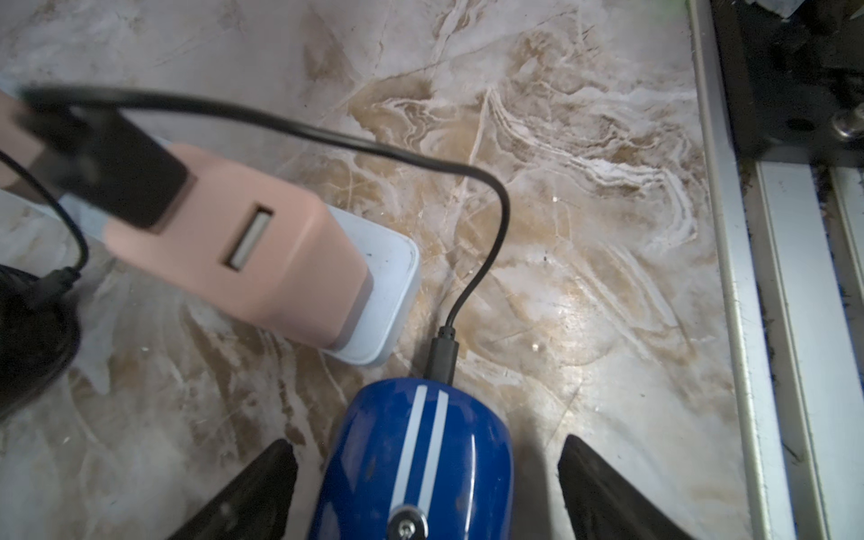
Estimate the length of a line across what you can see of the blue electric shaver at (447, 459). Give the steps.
Physical size: about 5.0 cm
Edges: (330, 459), (511, 459)
Apparent size = 511 - 330 = 181 px
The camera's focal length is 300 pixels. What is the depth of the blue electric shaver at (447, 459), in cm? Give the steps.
Depth = focal length * physical size / apparent size = 300 * 5.0 / 181 = 8.3 cm
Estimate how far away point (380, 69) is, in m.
0.160
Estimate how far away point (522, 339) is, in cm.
11.7
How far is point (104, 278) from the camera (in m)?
0.135
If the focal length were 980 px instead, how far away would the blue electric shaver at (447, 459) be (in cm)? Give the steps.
Depth = focal length * physical size / apparent size = 980 * 5.0 / 181 = 27.1 cm
